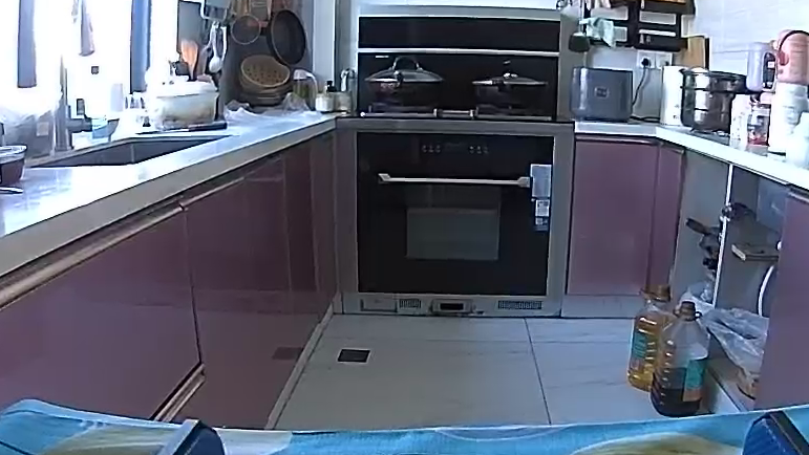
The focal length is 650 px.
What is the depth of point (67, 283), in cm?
64.6
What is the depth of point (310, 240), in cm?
200.5
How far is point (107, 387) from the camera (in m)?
0.73
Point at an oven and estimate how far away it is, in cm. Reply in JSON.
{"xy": [450, 218], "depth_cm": 237.2}
